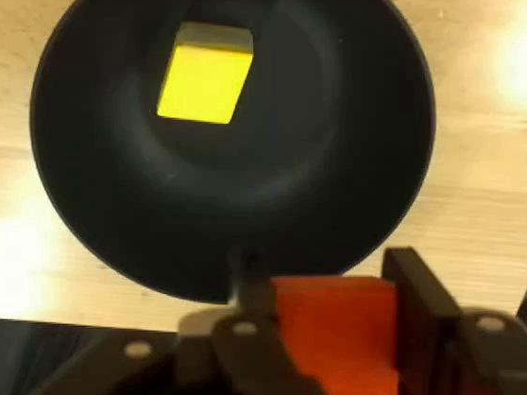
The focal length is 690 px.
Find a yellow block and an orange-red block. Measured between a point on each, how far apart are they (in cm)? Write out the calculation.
Yellow block: pixel (206, 85), depth ≈ 30.1 cm
Orange-red block: pixel (340, 346), depth ≈ 14.7 cm
Offset across the image ≈ 10.2 cm
Depth offset = 30.1 - 14.7 = 15.4 cm
Straight-line distance = √(offset across the image² + depth offset²) = √(10.2² + 15.4²) = 18.5 cm
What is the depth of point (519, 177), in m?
0.375
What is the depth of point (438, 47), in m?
0.333
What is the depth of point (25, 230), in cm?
40.0
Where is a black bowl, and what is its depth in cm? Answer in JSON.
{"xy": [105, 203], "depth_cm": 33.9}
